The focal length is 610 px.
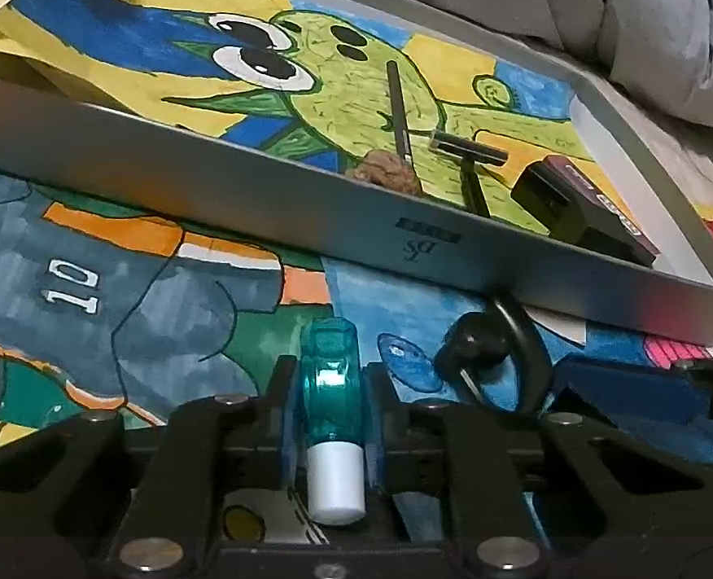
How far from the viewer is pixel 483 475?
8.3 centimetres

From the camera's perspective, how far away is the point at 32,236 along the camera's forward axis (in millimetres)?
169

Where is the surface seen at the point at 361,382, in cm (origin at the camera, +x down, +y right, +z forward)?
(2.2, 0.1, 14.2)

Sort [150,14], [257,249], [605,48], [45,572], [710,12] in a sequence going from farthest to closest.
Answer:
[605,48] > [710,12] > [150,14] > [257,249] > [45,572]

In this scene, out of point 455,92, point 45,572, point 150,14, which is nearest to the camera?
point 45,572

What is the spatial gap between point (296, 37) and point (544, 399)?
0.851 ft

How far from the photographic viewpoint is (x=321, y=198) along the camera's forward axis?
0.193 m

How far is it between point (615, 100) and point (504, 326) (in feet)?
1.472

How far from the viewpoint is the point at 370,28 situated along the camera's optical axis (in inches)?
15.29

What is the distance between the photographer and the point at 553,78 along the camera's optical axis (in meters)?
0.433

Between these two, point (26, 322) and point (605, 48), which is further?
point (605, 48)

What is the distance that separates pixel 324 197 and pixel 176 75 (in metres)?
0.120

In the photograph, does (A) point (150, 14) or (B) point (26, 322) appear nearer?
(B) point (26, 322)

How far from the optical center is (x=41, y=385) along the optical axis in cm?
13.9

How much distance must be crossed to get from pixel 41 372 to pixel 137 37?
19.7cm

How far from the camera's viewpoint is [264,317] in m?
0.188

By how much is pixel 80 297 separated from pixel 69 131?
2.06 inches

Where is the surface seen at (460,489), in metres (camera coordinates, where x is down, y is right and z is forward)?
(0.027, 0.014, 0.079)

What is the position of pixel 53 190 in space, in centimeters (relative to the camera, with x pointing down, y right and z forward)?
(-3.2, -10.2, 18.5)

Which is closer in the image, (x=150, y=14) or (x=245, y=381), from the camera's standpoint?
(x=245, y=381)

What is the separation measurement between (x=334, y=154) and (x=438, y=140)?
62mm

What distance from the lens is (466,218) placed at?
20.1 centimetres

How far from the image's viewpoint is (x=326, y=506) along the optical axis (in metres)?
0.126
